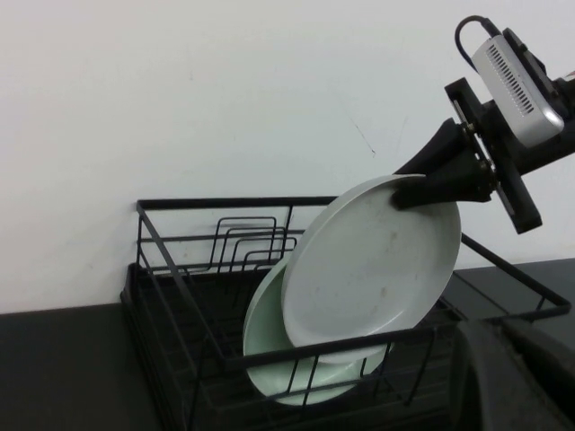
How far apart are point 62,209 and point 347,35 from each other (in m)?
0.386

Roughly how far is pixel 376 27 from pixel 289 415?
0.456 metres

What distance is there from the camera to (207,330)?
45.0 cm

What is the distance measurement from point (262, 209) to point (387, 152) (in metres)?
0.197

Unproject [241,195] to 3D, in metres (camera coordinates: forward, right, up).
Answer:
(0.701, -0.055, 0.036)

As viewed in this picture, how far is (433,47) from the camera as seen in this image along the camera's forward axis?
708 mm

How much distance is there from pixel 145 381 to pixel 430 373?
0.330 meters

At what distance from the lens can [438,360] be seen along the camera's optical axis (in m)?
0.678

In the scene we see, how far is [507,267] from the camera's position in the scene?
0.692 metres

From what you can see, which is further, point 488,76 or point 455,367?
point 488,76

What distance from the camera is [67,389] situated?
53.7 cm

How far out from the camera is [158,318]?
2.111ft

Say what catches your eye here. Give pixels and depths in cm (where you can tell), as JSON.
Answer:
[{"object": "rack", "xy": [180, 268]}, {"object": "mint green plate", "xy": [267, 321], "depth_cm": 50.0}]

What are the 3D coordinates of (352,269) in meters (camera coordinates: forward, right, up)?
(0.497, 0.063, -0.043)

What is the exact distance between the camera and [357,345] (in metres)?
0.470

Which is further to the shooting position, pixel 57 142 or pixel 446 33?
pixel 446 33

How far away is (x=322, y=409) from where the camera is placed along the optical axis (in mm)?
542

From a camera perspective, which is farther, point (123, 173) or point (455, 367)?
point (123, 173)
